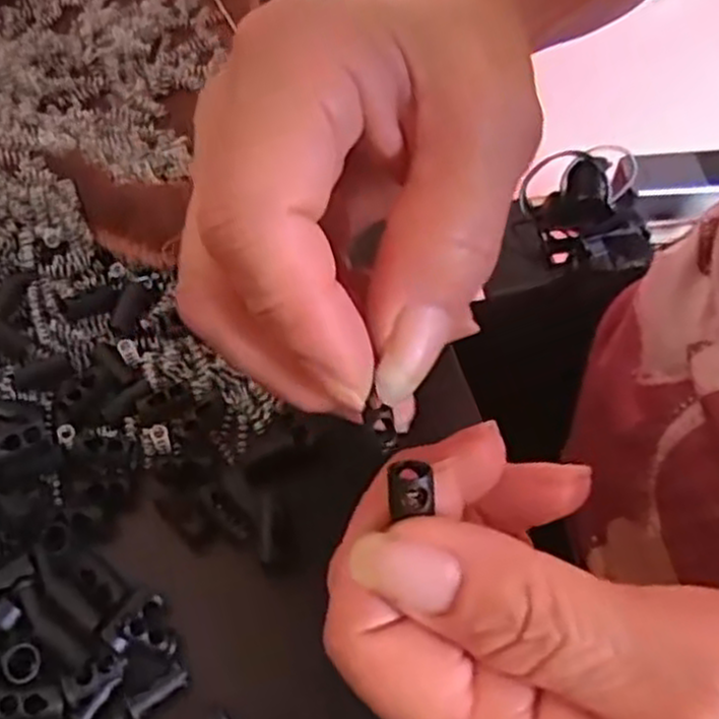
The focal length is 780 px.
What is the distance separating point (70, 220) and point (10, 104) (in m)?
0.080

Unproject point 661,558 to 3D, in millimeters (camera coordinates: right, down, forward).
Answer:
(121, 79, 350)

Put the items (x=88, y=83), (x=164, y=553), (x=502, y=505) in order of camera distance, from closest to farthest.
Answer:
(x=502, y=505), (x=164, y=553), (x=88, y=83)

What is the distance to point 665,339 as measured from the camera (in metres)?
0.379

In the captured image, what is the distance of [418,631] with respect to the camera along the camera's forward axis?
0.524 feet

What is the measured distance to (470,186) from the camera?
0.518 feet

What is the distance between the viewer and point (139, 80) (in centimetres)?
32.0

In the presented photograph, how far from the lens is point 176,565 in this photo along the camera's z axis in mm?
236

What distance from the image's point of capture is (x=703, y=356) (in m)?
0.345

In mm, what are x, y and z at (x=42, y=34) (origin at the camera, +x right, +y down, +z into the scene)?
(-149, -152, 337)

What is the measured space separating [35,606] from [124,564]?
28mm

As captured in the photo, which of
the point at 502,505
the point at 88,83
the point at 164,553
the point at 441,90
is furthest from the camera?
the point at 88,83

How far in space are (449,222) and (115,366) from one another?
0.465ft

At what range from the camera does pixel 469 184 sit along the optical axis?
158 mm

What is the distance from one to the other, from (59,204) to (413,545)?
7.42 inches

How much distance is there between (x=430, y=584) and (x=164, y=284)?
0.504ft

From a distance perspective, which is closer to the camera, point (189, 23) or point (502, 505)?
point (502, 505)

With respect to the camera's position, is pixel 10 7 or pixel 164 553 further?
pixel 10 7

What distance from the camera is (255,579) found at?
0.235 m

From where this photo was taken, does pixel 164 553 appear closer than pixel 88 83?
Yes

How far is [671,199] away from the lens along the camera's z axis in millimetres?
823

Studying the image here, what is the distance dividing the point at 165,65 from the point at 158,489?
0.193 metres

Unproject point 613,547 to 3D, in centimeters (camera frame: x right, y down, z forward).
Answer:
(11.3, 8.3, 38.6)
